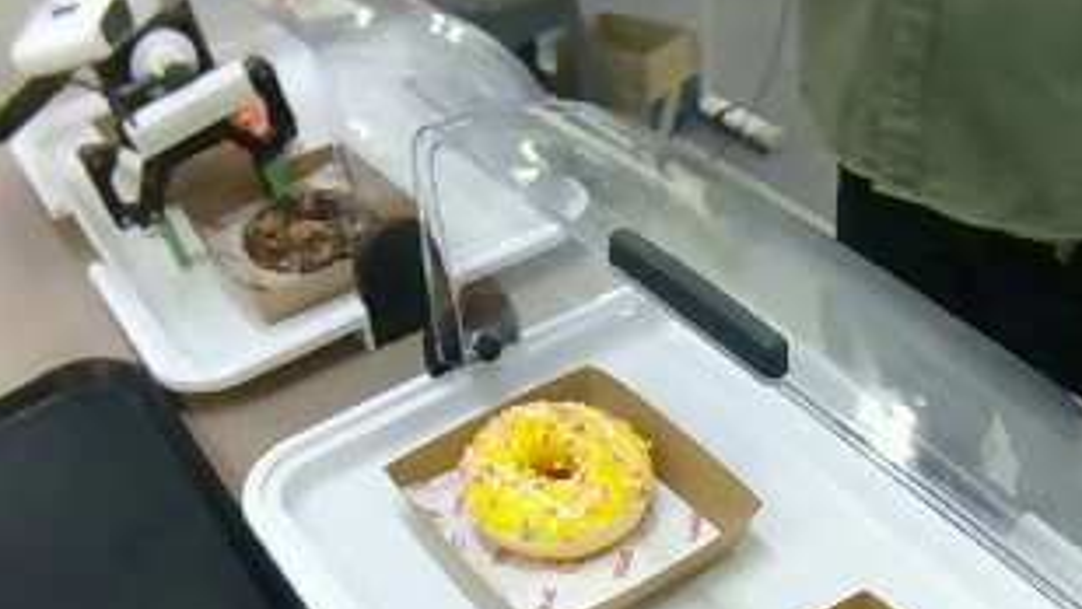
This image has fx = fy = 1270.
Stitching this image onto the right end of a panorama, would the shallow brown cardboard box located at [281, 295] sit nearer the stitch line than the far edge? yes
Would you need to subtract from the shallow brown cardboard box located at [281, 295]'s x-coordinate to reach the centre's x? no
